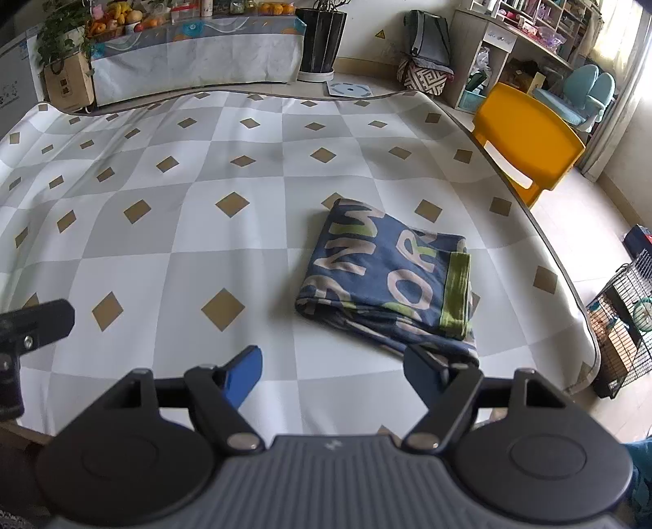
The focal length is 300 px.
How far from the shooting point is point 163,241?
40.1cm

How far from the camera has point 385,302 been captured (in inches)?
14.43

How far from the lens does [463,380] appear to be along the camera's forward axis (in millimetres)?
85

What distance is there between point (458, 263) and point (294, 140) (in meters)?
0.483

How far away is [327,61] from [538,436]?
1.903 metres

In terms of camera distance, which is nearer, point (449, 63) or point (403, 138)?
point (403, 138)

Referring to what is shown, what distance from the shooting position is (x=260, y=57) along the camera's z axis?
4.197 feet

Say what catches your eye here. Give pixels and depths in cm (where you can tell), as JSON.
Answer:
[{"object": "wire cage", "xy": [624, 326]}, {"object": "yellow chair", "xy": [530, 147], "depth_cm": 54.7}, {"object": "garment", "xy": [391, 277], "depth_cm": 39.5}]

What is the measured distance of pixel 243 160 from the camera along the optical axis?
0.593m

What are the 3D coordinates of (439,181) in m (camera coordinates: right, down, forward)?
(0.223, -0.207, 0.586)

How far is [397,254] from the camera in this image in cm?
41.7

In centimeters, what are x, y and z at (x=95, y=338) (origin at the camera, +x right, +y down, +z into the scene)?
(-30.9, 7.5, 30.1)

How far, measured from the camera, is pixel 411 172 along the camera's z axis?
591 millimetres

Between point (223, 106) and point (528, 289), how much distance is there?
863 mm

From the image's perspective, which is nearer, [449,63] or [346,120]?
[346,120]

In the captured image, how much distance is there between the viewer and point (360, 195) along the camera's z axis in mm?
521

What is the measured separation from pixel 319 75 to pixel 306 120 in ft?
3.432

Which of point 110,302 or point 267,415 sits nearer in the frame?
point 267,415
